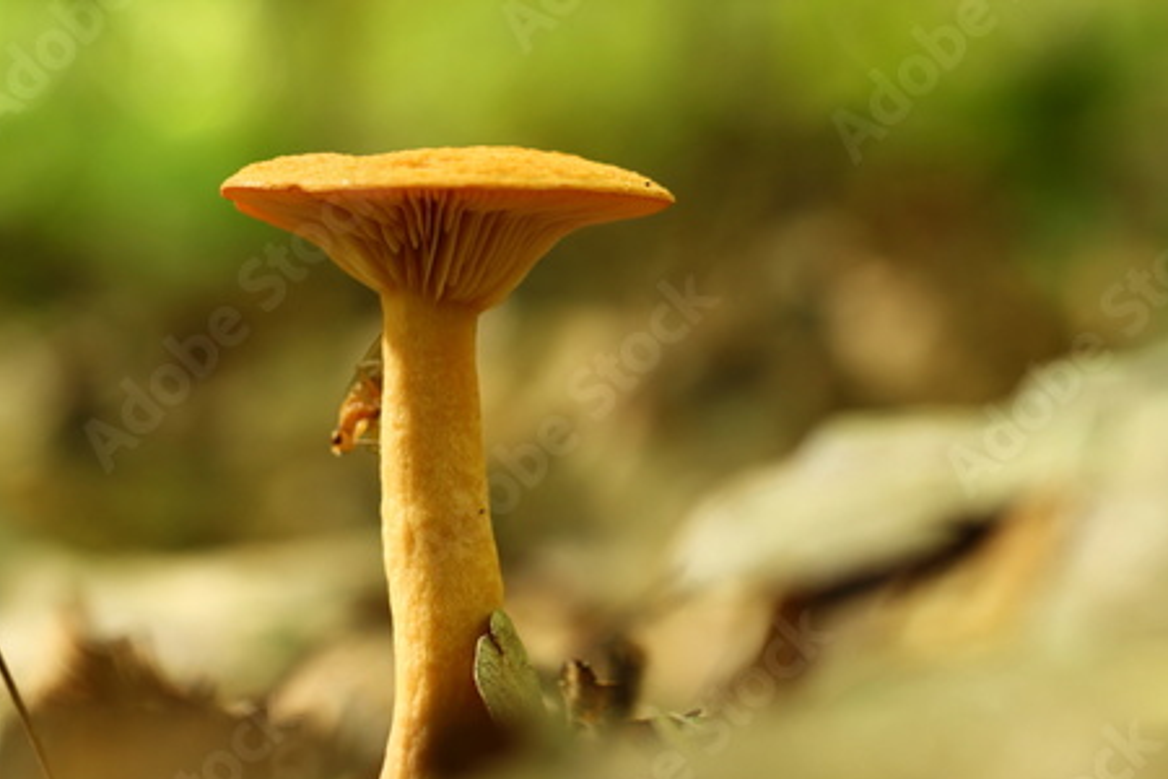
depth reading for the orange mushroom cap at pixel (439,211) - 0.17 m.
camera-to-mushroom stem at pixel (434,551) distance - 0.18 m.
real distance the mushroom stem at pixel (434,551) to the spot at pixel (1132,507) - 0.06 m.
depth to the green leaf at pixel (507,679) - 0.18 m.
